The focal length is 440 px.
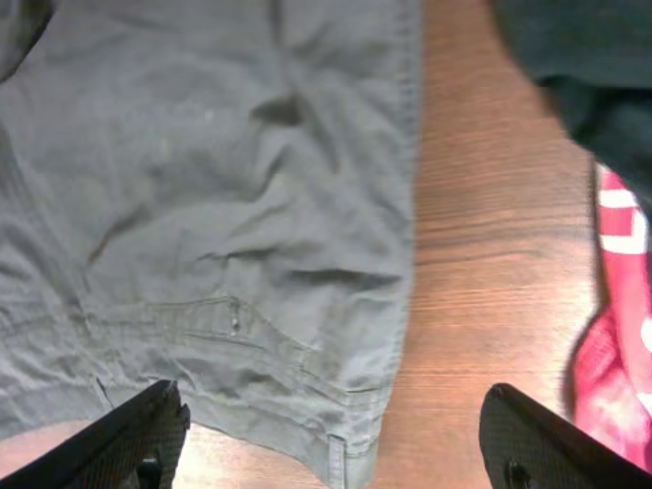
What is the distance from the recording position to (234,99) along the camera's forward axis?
0.253m

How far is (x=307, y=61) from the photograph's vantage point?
233 mm

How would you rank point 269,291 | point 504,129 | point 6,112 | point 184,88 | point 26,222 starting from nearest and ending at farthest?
point 504,129
point 184,88
point 269,291
point 6,112
point 26,222

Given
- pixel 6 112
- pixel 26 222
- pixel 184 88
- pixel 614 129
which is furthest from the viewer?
pixel 26 222

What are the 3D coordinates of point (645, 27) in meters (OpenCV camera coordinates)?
(0.126, -0.086, 0.171)

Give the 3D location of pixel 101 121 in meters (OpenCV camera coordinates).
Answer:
(-0.147, -0.080, 0.288)

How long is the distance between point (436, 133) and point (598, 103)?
0.072 m

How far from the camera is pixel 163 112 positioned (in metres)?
0.270

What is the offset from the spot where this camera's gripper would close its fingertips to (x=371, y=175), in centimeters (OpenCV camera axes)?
(2.4, -7.2, 14.7)

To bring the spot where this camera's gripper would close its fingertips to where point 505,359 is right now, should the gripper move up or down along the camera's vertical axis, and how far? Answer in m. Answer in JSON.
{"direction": "down", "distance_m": 0.033}

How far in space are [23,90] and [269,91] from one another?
18.2cm

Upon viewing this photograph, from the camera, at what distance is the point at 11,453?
45.9cm

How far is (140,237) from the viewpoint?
1.007ft

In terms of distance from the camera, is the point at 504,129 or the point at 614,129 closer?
the point at 614,129

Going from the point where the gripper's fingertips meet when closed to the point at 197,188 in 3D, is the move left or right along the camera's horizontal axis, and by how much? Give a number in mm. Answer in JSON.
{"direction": "left", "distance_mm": 82}

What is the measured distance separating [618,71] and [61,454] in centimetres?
22.1

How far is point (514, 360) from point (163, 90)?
10.33 inches

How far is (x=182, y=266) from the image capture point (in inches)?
12.00

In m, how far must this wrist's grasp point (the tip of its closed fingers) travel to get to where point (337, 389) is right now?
0.201

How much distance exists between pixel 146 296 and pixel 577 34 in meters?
0.304

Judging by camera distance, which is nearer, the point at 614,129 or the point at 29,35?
the point at 614,129

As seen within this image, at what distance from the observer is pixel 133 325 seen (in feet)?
1.096

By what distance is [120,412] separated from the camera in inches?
2.98

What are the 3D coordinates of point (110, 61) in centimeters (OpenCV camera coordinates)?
(-13.3, -11.3, 27.1)

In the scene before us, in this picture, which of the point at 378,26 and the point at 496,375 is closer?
the point at 378,26

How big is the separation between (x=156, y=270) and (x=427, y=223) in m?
0.191

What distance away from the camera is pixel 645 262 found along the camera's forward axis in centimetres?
20.1
